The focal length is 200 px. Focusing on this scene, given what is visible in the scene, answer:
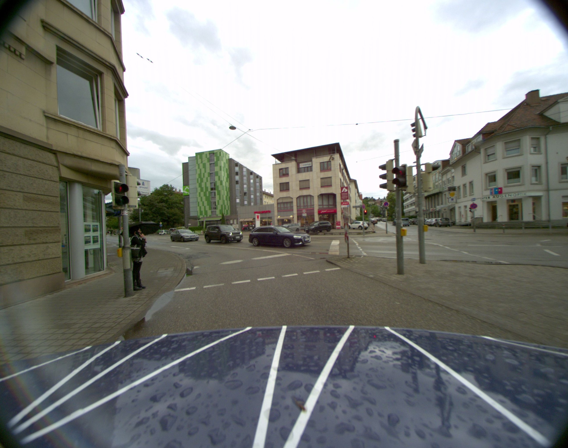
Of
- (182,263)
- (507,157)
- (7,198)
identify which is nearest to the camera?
(7,198)

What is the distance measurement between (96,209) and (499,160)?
37.0 metres

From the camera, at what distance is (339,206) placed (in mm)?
36990

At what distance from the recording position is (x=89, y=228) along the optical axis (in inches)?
250

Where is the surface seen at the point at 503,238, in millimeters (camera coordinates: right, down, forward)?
(16379, 960, 14985)

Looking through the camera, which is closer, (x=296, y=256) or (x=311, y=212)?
(x=296, y=256)

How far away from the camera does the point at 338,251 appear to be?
1110cm

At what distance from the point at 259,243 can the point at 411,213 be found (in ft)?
266

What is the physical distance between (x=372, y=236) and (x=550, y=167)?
21.2 metres

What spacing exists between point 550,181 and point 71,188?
129 feet

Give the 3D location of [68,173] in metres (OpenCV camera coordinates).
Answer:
(-5.78, -1.42, 5.32)

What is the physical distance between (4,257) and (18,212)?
1.00 metres

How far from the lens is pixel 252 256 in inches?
404

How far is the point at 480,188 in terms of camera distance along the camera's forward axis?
28156mm

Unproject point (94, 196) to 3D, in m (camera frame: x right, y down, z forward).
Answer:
(-6.84, -1.06, 7.15)

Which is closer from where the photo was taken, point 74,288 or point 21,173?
point 21,173

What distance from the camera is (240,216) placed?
45.4m

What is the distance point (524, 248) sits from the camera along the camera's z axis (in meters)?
9.58

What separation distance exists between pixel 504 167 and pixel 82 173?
36.6 metres

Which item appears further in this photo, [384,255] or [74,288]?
[384,255]

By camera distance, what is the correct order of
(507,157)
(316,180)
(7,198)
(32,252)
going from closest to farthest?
1. (7,198)
2. (32,252)
3. (507,157)
4. (316,180)

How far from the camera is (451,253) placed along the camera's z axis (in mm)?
8967

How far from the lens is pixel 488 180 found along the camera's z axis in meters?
25.3
